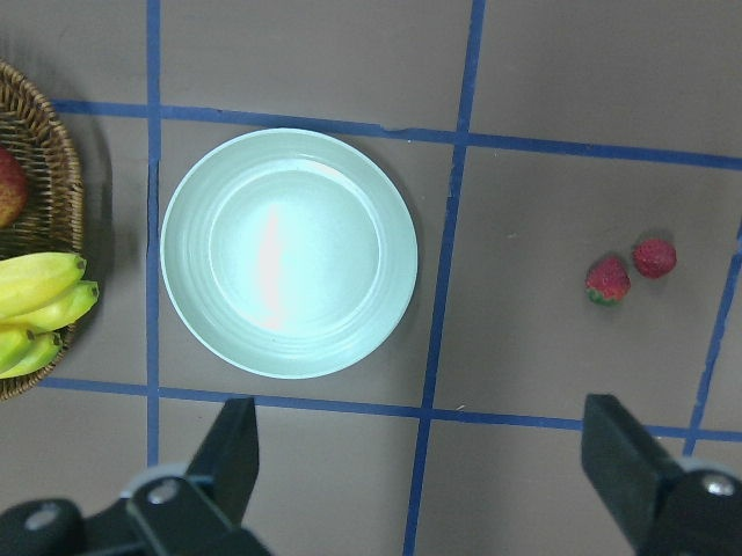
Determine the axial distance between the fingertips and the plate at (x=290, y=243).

28.0 cm

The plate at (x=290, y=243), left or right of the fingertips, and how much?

left by 9.0 cm

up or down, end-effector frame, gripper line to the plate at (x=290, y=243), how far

up by 0.7 cm

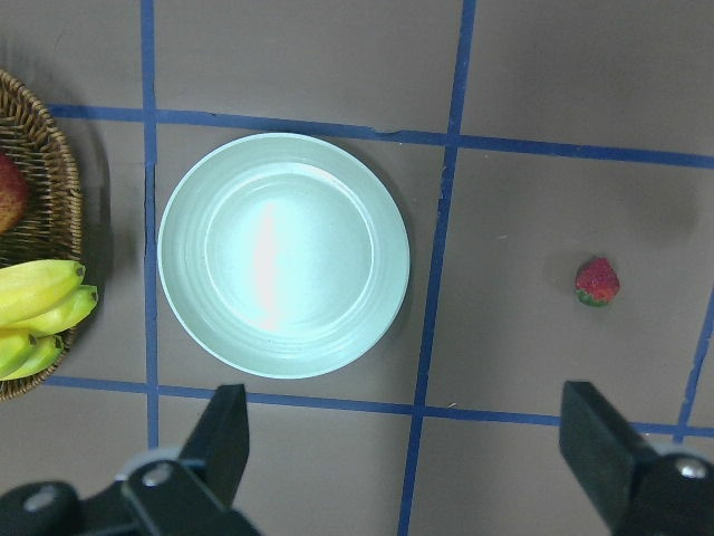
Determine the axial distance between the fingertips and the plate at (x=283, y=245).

26.9 cm

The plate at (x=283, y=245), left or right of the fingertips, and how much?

left by 8.4 cm

